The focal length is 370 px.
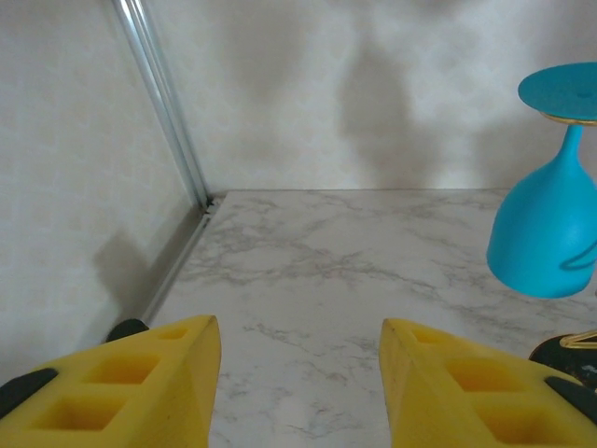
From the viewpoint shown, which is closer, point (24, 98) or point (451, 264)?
point (24, 98)

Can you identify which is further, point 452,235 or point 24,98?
point 452,235

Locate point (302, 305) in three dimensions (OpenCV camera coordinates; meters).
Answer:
(0.008, 0.117, 0.517)

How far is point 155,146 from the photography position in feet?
2.173

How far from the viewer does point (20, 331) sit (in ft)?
1.380

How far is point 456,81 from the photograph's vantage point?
54.7 centimetres

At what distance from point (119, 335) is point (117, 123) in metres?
0.341

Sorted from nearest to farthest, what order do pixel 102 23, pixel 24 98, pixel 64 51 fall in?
pixel 24 98, pixel 64 51, pixel 102 23

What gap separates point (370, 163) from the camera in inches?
26.43

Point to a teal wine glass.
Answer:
(546,233)

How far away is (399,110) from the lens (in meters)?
0.595

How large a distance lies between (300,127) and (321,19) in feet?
0.589

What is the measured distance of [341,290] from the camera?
527mm

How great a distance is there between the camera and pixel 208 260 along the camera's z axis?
62.0 cm

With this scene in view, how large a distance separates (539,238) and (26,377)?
317 mm

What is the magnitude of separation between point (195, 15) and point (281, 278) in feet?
1.416

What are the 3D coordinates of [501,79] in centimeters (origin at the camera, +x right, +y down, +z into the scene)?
(30.0, -21.0, 53.2)

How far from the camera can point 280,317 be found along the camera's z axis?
50.5cm
